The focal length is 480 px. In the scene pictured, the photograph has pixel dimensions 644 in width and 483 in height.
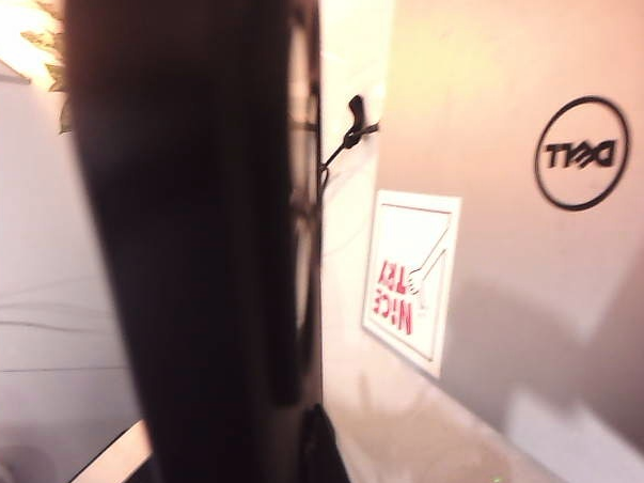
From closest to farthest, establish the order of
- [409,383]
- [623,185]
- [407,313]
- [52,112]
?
[623,185] < [407,313] < [409,383] < [52,112]

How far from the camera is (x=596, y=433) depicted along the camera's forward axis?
0.155 m

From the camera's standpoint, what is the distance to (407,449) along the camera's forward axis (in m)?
0.303

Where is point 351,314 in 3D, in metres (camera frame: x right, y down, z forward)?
(0.024, 0.060, 0.396)

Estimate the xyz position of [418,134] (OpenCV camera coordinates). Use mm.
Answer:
(54, -60, 271)

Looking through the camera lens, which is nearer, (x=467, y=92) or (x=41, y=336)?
(x=467, y=92)

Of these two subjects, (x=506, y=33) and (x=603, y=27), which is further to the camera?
(x=506, y=33)

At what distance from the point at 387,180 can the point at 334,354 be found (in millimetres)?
187

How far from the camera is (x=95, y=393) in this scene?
3.832 feet

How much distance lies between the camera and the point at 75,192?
3.616 feet

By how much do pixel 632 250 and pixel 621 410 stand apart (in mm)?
49

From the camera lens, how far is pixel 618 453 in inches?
5.79

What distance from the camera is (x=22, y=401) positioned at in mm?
1105

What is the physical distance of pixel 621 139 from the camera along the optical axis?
152mm

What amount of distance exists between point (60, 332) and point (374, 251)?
3.426 ft

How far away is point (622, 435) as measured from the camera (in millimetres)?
146

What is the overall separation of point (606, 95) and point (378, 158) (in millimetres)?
169

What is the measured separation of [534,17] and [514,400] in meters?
0.151

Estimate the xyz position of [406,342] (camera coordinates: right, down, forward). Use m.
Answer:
(0.047, 0.056, 0.271)

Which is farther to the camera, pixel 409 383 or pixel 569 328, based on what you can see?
pixel 409 383

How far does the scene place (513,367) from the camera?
0.191 meters

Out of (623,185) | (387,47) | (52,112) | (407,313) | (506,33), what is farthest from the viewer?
(52,112)

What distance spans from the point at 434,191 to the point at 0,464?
1251 mm
